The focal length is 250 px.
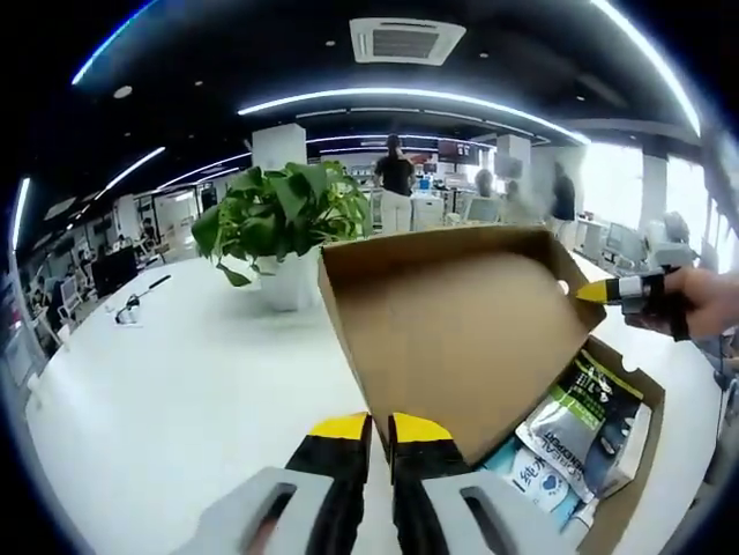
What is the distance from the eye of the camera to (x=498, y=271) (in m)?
0.244

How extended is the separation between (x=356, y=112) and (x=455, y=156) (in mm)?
2802

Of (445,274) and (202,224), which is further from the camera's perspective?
(202,224)

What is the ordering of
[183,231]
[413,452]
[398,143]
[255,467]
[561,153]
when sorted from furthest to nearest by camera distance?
[183,231]
[561,153]
[398,143]
[255,467]
[413,452]

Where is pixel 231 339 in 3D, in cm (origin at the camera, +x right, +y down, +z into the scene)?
(-27.8, 7.0, 38.9)

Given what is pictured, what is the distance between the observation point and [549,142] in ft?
12.232

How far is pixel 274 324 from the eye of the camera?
1.426 ft

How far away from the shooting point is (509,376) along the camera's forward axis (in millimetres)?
173

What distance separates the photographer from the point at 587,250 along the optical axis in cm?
319.0

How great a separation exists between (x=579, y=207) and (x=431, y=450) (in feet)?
17.620

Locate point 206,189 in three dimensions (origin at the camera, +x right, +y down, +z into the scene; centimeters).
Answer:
(-405.7, -261.6, 412.6)

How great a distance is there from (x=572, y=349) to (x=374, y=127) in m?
6.245

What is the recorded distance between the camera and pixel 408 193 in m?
2.550

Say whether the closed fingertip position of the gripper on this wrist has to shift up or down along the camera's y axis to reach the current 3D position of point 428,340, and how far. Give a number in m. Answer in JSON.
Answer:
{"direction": "up", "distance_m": 0.021}

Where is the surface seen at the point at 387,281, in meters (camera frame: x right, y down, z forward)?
(0.006, -0.017, 0.208)

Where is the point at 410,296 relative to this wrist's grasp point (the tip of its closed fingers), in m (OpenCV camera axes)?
(0.027, -0.055, 0.079)

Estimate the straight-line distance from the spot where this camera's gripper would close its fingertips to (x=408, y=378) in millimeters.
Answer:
45

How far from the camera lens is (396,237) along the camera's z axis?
19.7 cm

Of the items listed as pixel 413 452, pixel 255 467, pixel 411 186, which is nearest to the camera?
pixel 413 452

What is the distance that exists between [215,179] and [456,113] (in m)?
5.558

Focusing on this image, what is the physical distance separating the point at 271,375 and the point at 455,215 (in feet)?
8.785

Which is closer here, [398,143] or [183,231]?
[398,143]

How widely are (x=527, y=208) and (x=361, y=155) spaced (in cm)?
436.8

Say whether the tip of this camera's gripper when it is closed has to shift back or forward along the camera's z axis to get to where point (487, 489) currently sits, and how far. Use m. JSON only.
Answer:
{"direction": "back", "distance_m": 0.076}

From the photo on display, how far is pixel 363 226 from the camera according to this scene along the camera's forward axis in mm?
474

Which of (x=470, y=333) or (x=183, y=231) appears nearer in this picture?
(x=470, y=333)

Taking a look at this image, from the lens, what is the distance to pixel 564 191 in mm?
2248
